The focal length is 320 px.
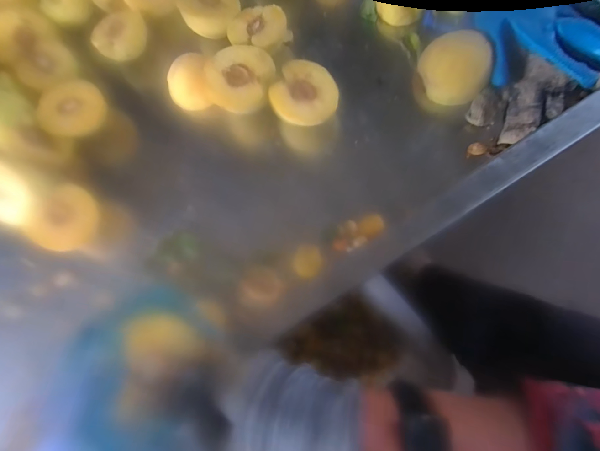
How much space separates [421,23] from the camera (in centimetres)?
35.9

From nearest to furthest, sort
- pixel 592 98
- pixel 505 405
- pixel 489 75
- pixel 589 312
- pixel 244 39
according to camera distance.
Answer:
1. pixel 505 405
2. pixel 592 98
3. pixel 489 75
4. pixel 244 39
5. pixel 589 312

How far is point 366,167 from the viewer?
333 mm

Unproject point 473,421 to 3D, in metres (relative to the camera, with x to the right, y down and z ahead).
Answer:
(0.099, 0.112, 0.181)

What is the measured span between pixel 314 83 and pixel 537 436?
0.32m

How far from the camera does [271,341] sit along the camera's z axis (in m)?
0.25

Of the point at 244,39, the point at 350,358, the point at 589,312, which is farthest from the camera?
the point at 589,312

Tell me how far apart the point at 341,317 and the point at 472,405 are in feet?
1.41

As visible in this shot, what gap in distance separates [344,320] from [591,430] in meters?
0.45

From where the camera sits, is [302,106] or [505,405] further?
[302,106]

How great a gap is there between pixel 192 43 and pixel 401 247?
363 mm

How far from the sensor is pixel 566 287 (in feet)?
2.64

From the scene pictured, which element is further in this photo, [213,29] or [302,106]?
[213,29]

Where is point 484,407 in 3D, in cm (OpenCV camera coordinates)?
(10.7, 10.5, 18.4)

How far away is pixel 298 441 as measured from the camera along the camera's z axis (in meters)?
0.17

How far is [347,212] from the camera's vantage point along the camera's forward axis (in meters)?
0.32

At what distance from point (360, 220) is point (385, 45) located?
208 millimetres

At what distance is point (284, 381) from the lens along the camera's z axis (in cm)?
19.5

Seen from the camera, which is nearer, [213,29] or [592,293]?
[213,29]

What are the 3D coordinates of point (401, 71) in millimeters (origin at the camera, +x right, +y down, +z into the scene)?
(114, -172, 356)

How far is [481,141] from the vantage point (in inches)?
12.76

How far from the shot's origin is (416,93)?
34.9 centimetres

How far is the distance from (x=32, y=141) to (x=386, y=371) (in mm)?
597
